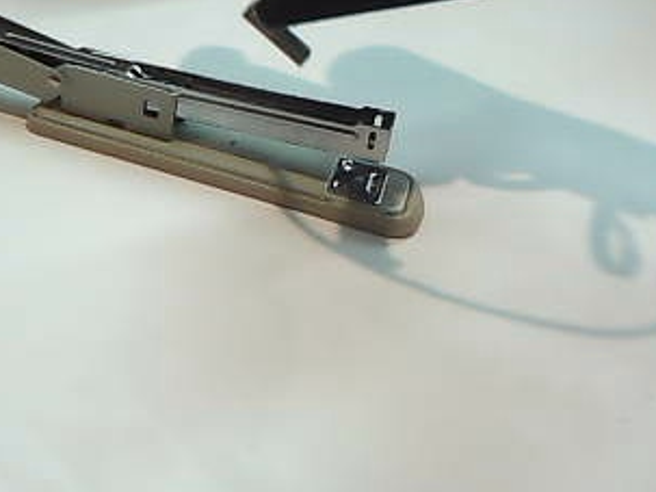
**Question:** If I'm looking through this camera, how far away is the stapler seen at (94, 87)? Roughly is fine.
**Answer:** 377 millimeters.

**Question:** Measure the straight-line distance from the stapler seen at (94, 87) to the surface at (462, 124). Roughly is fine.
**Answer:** 175 millimeters.

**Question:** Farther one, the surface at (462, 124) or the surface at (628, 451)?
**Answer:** The surface at (462, 124).

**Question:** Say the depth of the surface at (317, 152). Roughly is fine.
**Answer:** 397 millimeters.

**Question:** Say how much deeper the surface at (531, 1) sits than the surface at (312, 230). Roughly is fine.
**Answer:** 233 millimeters.

